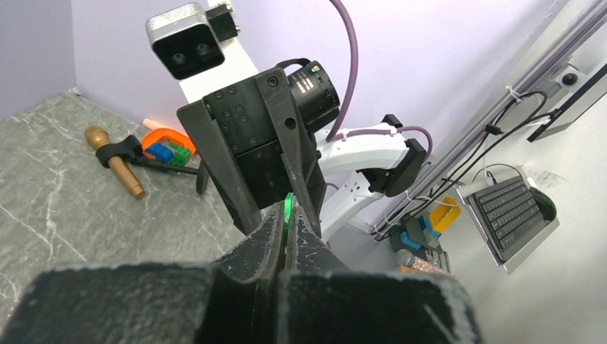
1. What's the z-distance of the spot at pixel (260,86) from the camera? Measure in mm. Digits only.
220
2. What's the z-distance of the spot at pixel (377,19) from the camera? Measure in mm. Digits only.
670
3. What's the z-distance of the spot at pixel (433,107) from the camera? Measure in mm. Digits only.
770
